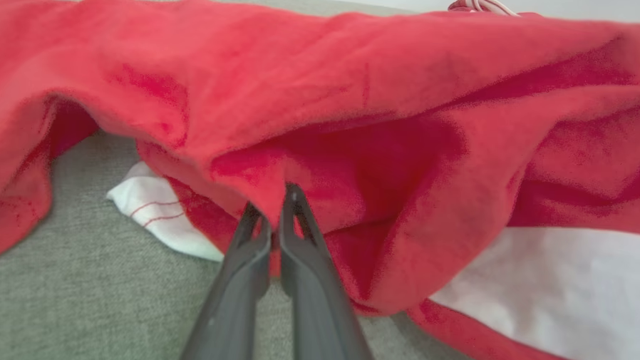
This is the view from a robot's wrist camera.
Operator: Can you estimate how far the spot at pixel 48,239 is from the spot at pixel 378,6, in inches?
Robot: As the crow flies, the spot at pixel 378,6 to the spot at pixel 48,239 is 23.4 in.
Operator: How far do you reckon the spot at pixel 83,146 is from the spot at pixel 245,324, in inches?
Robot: Measured in 3D, the distance from the spot at pixel 83,146 to the spot at pixel 245,324 is 4.1 in.
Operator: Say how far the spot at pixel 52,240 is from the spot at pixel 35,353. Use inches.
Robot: In the real scene, the spot at pixel 52,240 and the spot at pixel 35,353 are separated by 1.3 in, point to point.
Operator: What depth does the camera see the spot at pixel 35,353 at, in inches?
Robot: The spot at pixel 35,353 lies at roughly 3.2 in from the camera.
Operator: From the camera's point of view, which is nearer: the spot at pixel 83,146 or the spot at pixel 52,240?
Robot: Of the spot at pixel 83,146 and the spot at pixel 52,240, the one in front from the camera's view is the spot at pixel 52,240.
